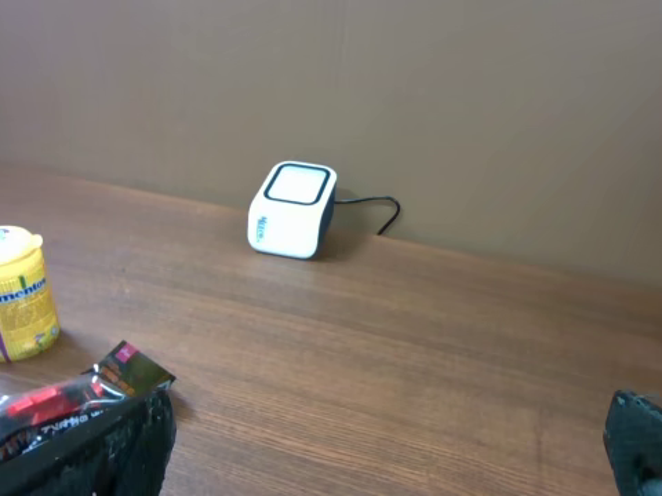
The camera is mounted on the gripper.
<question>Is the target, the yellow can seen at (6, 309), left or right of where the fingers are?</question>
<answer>That's left.</answer>
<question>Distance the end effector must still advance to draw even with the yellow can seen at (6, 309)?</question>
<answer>Something like 201 mm.</answer>
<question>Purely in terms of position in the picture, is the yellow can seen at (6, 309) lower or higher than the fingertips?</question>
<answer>In the picture, the yellow can seen at (6, 309) appears higher than the fingertips.</answer>
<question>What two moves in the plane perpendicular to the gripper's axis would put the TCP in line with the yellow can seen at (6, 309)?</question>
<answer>Shift 282 mm left and 105 mm down.</answer>
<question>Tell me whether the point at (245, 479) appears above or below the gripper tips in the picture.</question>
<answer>The point at (245, 479) appears below the gripper tips in the picture.</answer>
